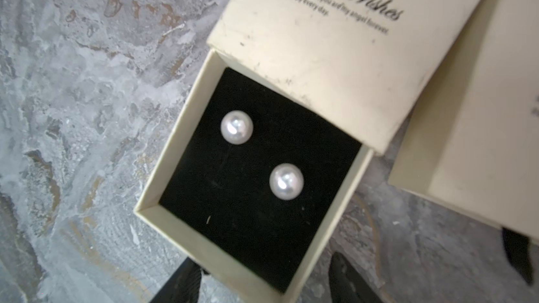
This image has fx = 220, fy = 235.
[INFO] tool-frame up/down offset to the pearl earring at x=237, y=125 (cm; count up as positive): 5.1
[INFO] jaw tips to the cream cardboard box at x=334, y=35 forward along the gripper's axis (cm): 2.8
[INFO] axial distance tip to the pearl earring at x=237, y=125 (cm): 2.8
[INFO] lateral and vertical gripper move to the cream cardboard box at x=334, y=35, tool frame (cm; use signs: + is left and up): [-2.5, 8.6]
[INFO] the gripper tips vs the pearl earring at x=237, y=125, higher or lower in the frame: lower
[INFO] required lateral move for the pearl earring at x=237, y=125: left
